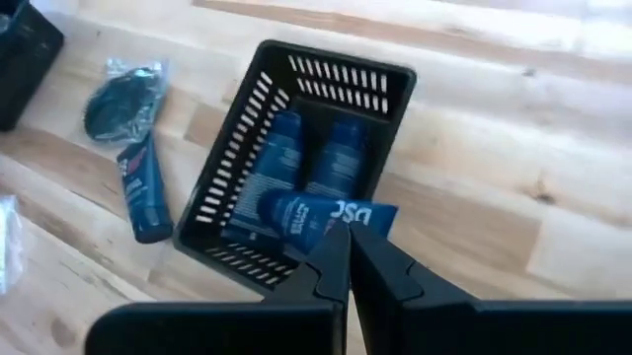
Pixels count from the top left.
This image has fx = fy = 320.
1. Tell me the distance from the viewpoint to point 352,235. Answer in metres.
That's 0.093 metres.
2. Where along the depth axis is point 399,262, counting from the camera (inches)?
2.9 inches or so.
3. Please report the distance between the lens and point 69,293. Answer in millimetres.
It's roughly 287 millimetres from the lens.
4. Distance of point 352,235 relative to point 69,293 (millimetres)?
I'd say 321 millimetres.
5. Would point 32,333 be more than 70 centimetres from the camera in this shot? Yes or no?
No.
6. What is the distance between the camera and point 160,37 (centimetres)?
Point 160,37 sits about 33.1 centimetres away.
